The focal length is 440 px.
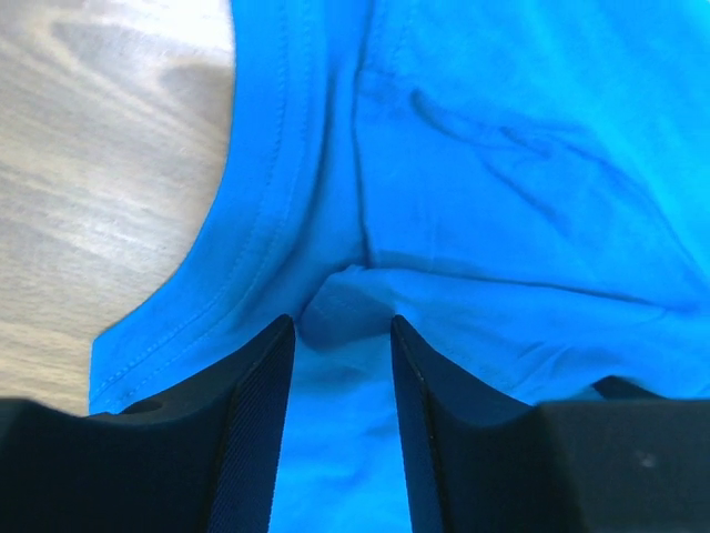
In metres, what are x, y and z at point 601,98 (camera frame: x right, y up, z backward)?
(0.082, 0.059, -0.145)

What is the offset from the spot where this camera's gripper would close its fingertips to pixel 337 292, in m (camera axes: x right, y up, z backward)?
(-0.001, 0.009, 0.000)

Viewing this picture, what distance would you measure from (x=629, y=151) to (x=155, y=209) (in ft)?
0.536

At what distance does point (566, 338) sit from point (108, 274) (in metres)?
0.171

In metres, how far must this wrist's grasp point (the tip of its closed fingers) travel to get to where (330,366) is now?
0.023

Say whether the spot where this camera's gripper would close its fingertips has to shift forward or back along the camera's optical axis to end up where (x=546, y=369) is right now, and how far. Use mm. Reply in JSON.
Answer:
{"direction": "forward", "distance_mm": 30}

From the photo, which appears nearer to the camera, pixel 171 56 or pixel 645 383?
pixel 171 56

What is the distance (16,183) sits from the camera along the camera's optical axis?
124mm

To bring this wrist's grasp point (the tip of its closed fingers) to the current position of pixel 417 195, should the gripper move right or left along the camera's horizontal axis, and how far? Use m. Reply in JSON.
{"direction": "right", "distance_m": 0.026}

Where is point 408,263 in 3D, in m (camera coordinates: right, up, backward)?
(0.018, 0.003, -0.154)

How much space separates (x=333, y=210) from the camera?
0.143 m

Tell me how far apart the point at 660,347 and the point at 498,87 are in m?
0.139

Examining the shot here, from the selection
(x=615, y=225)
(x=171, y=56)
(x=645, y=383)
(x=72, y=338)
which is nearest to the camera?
(x=171, y=56)

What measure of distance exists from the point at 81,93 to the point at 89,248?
4.5 cm

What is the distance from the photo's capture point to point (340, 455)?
0.590ft

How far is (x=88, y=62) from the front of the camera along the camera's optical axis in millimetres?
117

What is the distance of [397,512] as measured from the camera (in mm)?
204

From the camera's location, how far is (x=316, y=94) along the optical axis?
0.129 m

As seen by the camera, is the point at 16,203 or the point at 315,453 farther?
the point at 315,453

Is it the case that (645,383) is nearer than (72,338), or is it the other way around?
(72,338)

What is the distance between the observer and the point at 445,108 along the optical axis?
0.431 feet

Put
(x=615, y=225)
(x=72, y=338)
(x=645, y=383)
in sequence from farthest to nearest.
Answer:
1. (x=645, y=383)
2. (x=615, y=225)
3. (x=72, y=338)

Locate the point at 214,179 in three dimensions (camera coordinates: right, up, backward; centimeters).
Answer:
(-4.5, 2.9, -13.4)

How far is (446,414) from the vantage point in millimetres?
67

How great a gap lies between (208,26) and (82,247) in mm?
76

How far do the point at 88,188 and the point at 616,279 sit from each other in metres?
0.192

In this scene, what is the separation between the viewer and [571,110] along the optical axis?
0.458 ft
